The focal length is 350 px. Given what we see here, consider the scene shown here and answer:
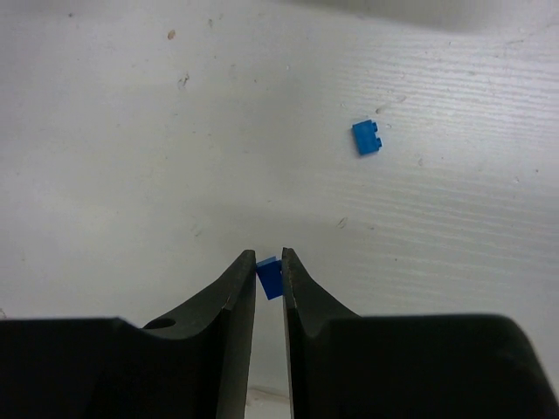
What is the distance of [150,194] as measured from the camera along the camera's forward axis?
210 mm

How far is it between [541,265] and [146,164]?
0.720ft

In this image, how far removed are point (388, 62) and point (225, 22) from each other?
9.0 centimetres

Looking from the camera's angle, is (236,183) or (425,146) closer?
(425,146)

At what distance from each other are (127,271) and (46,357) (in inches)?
8.04

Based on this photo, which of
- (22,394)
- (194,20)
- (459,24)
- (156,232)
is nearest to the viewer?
(22,394)

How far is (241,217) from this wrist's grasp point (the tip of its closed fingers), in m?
0.05

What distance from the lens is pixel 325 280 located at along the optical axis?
0.626ft

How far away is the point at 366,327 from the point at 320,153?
15.7 cm

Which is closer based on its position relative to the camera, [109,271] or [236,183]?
[236,183]

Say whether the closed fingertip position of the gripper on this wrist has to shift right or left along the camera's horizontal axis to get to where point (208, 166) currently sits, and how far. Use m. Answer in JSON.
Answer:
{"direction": "left", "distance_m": 0.037}

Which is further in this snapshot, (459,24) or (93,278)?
(93,278)

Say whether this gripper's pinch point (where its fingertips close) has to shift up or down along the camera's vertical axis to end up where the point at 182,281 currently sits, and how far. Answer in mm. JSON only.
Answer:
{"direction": "down", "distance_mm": 23}

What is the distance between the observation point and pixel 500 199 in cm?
16.6

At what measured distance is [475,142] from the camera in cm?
16.6

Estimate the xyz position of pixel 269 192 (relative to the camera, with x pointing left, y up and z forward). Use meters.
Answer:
(0.007, 0.011, 0.193)

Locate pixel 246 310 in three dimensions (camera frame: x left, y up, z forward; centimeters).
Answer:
(1.1, -3.2, 11.2)

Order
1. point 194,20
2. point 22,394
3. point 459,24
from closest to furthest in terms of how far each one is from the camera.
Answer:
point 22,394 → point 459,24 → point 194,20

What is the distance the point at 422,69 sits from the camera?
0.551 ft

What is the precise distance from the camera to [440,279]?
0.18 meters

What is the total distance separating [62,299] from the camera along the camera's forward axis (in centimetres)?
23.4

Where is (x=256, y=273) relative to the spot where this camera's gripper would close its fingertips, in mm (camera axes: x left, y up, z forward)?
(6, -8, 1)

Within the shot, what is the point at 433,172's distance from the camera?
17.2cm

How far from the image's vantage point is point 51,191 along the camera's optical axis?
0.23 meters

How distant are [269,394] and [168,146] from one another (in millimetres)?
160

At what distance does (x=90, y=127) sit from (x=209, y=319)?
189 mm

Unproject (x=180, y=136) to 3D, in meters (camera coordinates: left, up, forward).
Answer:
(0.059, 0.044, 0.201)
